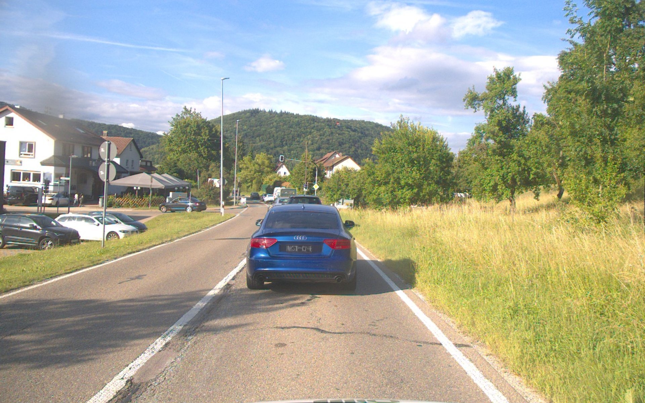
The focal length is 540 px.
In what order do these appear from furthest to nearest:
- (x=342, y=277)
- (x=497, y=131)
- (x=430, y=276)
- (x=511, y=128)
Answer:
1. (x=511, y=128)
2. (x=497, y=131)
3. (x=430, y=276)
4. (x=342, y=277)

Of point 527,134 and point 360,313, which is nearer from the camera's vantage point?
point 360,313

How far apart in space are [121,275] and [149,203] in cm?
5195

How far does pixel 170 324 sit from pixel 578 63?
39.2ft

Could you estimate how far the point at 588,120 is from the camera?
14.3 m

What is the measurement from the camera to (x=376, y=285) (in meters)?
9.64

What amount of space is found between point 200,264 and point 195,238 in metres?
7.79

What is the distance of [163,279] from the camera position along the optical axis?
995 centimetres

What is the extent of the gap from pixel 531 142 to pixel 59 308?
28584mm

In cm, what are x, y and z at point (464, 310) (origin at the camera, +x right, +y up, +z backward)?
(180, -140, -714)

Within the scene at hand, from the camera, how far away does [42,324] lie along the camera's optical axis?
6.43 meters

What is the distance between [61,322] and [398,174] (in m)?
29.9

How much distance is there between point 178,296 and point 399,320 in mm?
3484

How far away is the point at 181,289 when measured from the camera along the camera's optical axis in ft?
29.0

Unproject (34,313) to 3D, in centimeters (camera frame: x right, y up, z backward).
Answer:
(-380, -143, -703)

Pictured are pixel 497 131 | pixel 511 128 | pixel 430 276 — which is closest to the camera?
pixel 430 276

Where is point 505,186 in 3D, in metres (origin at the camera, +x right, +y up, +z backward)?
(10.51, 0.66, -32.05)

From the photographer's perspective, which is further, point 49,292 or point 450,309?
point 49,292

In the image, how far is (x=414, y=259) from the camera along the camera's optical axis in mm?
11638

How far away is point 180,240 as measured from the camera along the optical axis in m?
18.8

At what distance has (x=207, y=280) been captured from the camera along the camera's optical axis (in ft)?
32.2

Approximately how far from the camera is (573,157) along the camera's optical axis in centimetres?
1566

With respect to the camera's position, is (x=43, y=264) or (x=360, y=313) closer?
(x=360, y=313)
